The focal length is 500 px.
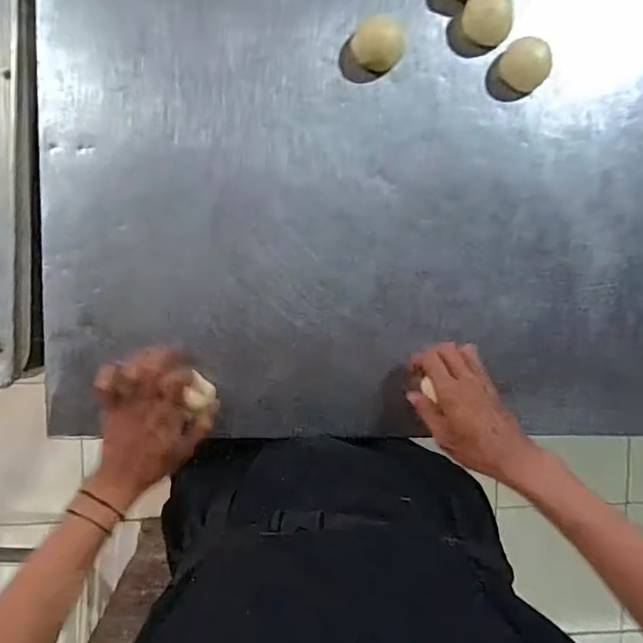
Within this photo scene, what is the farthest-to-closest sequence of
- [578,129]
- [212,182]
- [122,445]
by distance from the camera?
[578,129], [212,182], [122,445]

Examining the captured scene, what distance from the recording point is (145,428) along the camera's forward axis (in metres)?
0.497

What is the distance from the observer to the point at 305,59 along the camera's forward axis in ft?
1.819

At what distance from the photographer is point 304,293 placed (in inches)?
22.17

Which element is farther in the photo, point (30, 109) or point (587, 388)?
point (587, 388)

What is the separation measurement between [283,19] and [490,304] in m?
0.393

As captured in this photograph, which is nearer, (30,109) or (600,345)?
(30,109)

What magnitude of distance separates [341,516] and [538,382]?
0.326m

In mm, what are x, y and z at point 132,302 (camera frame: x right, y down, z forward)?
(-209, -20, 534)

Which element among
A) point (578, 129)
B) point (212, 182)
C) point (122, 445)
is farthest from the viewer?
point (578, 129)

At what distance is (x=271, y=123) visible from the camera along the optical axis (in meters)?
0.551

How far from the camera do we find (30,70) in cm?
52.5

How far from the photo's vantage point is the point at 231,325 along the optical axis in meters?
0.552

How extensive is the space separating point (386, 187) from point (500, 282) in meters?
0.176

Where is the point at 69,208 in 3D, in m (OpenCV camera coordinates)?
(-0.275, -0.122, 0.527)

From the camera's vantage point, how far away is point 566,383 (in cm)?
62.0

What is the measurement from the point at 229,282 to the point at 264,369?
0.105 m

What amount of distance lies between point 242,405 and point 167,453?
0.312 ft

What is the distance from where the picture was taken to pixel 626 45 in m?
0.610

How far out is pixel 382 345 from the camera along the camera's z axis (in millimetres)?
574

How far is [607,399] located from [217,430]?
46.6cm

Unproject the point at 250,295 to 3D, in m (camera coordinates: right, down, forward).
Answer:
(-0.081, -0.028, 0.556)

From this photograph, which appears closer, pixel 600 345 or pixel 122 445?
pixel 122 445
